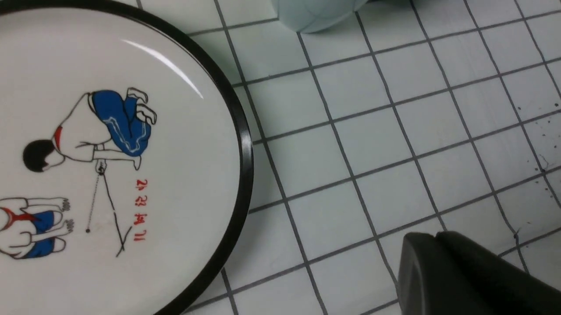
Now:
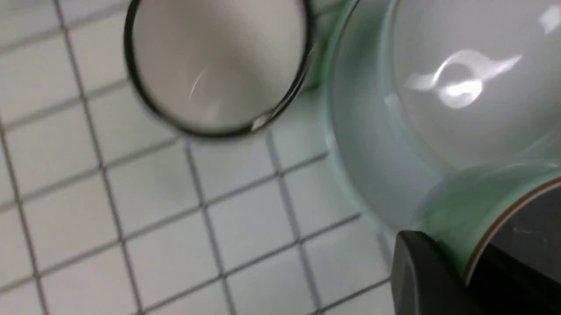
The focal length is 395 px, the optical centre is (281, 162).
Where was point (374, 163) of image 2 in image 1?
out of view
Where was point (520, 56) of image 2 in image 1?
out of view
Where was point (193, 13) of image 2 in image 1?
out of view
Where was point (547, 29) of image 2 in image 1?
out of view
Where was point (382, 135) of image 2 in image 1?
out of view
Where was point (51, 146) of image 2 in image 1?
out of view
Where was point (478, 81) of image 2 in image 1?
out of view
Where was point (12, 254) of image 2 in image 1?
out of view
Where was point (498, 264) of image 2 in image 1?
on the gripper
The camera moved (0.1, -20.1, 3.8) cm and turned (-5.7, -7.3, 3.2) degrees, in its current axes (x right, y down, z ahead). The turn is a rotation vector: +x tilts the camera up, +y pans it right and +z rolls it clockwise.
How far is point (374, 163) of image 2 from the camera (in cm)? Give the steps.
Match in image 1: out of view, so can't triangulate
Depth ≈ 22.6 cm
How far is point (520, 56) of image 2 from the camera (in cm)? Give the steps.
Match in image 1: out of view, so can't triangulate
Depth ≈ 23.6 cm
